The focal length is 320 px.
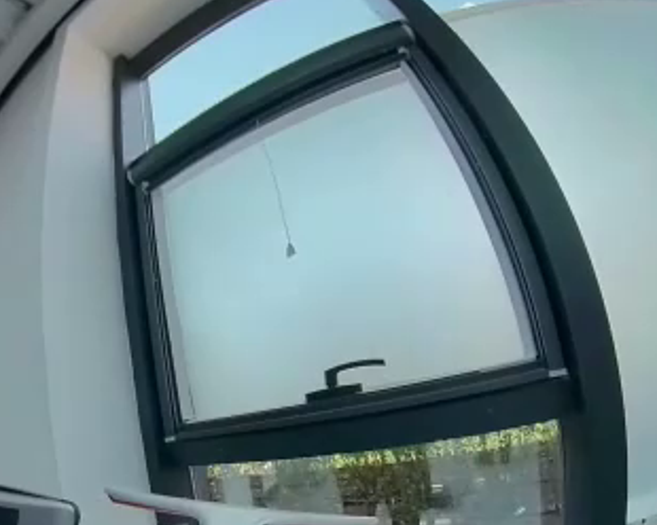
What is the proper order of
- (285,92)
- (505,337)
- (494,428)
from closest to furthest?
(494,428)
(505,337)
(285,92)

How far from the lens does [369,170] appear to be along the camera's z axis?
2.542ft

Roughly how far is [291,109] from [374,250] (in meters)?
0.43

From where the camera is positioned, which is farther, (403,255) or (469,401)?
(403,255)

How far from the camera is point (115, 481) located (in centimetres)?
45.8

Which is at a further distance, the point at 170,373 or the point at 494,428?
the point at 170,373

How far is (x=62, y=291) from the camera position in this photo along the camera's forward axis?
0.54m

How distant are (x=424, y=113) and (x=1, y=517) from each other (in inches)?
37.73

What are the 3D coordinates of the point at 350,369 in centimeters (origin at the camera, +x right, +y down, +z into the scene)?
(5.1, 21.2, 63.7)

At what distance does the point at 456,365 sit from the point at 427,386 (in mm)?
78

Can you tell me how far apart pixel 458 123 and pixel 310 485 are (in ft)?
2.79

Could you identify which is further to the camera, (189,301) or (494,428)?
(189,301)

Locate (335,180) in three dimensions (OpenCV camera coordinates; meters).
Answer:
(0.020, -0.189, 0.787)

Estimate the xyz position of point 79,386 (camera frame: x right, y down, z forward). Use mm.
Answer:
(-504, 228, 485)

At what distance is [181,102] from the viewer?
103.8cm

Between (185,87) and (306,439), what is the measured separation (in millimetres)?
1182

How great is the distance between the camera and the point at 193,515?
9.2 centimetres

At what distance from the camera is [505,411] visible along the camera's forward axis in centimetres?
51.4

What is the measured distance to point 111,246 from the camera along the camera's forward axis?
75.3 cm

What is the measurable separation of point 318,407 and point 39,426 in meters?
0.58

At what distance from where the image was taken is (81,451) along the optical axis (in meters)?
0.42

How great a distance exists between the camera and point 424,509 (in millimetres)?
569

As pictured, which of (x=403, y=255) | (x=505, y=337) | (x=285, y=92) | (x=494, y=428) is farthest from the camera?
(x=285, y=92)
